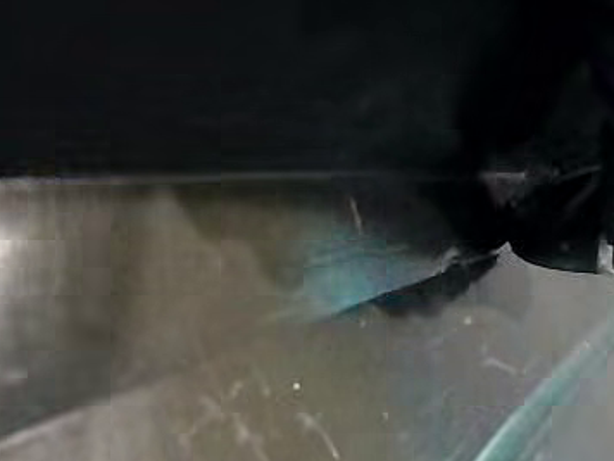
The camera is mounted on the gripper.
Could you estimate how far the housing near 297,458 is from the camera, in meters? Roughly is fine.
0.10
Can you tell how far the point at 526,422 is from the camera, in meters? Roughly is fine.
0.13
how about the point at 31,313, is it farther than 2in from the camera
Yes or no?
yes
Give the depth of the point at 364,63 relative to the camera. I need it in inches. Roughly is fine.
3
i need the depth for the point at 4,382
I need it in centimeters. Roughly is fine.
8
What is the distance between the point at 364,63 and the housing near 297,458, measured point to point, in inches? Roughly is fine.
3
